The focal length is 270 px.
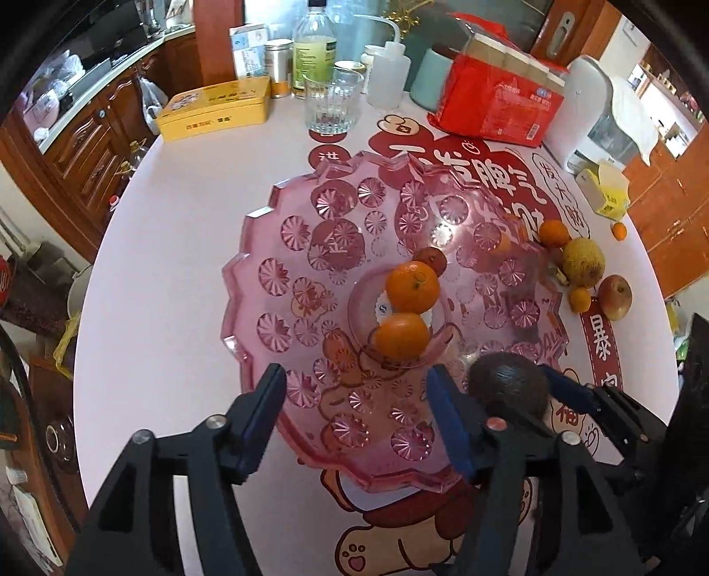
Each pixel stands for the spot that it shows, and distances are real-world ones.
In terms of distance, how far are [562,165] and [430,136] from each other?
1.152ft

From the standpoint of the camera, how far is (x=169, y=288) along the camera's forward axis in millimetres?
230

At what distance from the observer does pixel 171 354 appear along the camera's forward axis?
0.681 ft

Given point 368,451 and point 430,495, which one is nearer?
point 368,451

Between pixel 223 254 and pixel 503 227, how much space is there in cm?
28.0

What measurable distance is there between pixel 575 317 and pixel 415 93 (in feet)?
1.554

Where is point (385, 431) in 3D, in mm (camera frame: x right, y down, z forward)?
(22, 89, 171)

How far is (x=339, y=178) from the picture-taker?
22.9 centimetres

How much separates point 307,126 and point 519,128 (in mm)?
395

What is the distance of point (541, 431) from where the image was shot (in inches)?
3.91

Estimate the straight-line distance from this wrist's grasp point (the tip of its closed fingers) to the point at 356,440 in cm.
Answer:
5.9

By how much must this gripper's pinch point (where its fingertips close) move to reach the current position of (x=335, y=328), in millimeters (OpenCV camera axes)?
(-15, -11, 103)

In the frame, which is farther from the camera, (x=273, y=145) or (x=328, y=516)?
(x=273, y=145)

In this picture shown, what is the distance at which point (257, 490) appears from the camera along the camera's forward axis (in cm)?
17.5

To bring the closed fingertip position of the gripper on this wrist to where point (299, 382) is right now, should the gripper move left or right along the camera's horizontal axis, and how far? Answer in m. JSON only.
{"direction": "left", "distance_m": 0.035}

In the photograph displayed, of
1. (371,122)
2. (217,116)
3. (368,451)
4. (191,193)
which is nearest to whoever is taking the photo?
(368,451)

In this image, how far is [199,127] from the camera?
0.311m

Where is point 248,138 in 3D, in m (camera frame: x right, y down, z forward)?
(-0.152, -0.236, 0.325)

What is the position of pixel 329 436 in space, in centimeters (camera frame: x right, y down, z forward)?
(-1.4, 8.3, 15.1)

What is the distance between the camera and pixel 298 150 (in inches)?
12.65

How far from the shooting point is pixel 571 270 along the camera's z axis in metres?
0.272

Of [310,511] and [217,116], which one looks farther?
[217,116]

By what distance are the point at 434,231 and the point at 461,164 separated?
7.39 inches

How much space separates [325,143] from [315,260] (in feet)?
0.681

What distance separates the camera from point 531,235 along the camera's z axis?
320 millimetres

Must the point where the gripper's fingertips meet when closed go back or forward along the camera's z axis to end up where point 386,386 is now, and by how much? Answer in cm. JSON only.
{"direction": "forward", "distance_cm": 8.5}

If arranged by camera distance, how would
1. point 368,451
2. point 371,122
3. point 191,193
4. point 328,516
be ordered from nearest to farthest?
point 368,451
point 328,516
point 191,193
point 371,122
